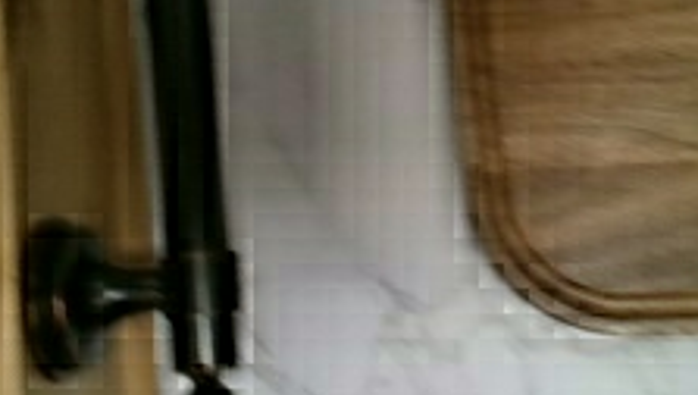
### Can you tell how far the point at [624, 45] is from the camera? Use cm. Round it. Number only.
37

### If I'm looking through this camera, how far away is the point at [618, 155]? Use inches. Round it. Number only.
15

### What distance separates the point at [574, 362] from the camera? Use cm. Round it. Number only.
38

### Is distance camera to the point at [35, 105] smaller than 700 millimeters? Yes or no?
yes

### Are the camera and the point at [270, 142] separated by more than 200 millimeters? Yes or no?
yes

